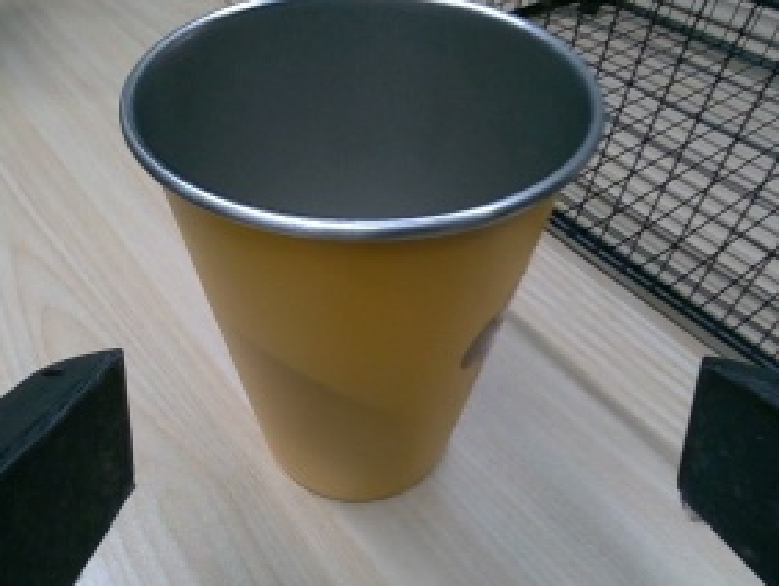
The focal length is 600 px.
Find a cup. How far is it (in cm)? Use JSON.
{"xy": [360, 247], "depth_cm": 8.8}
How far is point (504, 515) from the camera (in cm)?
17.4
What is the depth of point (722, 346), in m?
0.213
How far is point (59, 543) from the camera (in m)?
0.073
